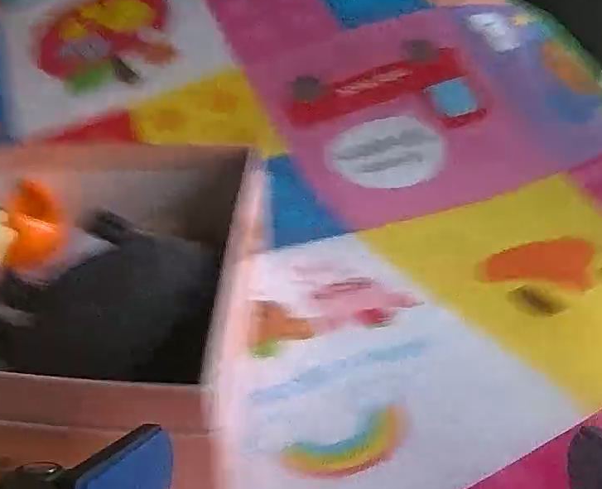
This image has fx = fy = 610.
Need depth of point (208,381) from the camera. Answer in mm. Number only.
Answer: 162
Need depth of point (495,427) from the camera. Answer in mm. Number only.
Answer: 235
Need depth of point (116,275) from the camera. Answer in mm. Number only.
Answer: 212
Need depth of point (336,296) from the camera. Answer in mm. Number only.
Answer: 323
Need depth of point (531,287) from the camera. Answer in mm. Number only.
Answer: 340
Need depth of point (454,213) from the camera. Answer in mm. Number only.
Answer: 417
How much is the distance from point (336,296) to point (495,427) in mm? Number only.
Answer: 117
